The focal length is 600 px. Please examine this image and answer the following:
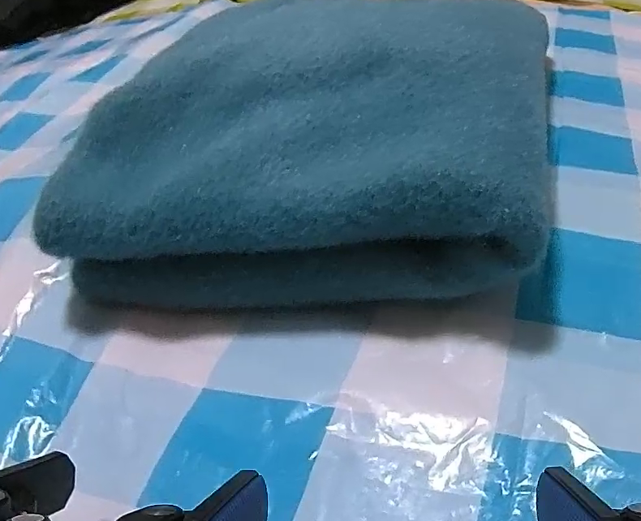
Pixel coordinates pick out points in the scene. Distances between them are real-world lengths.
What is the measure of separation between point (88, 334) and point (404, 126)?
0.537 feet

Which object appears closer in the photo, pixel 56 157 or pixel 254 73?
pixel 254 73

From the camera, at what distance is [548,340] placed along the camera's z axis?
21.5cm

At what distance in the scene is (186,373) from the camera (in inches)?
9.23

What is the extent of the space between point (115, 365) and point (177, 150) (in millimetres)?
97

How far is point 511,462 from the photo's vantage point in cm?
17.9

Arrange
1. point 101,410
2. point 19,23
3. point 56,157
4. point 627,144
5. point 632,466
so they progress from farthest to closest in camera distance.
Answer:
point 19,23 → point 56,157 → point 627,144 → point 101,410 → point 632,466

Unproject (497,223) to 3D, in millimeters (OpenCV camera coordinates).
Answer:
(59, -13, 197)

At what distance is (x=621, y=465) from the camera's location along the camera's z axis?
170mm

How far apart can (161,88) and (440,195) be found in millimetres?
159

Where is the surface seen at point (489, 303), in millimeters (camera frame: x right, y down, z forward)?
(67, 17, 235)

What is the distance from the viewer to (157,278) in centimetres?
25.2

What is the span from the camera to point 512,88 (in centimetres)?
24.0

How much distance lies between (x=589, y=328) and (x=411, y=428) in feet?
0.269

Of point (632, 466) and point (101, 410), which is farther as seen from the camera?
point (101, 410)

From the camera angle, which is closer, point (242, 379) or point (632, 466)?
point (632, 466)

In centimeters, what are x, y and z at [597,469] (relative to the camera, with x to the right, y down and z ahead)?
(8.8, 6.6, 17.1)

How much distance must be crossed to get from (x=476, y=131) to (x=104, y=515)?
0.629ft

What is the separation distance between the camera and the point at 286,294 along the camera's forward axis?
24.2 cm

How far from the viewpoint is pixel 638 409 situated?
0.607 feet

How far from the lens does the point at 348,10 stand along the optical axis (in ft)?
1.067

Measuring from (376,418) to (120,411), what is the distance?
3.95 inches

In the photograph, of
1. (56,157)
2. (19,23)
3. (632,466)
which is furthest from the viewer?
(19,23)
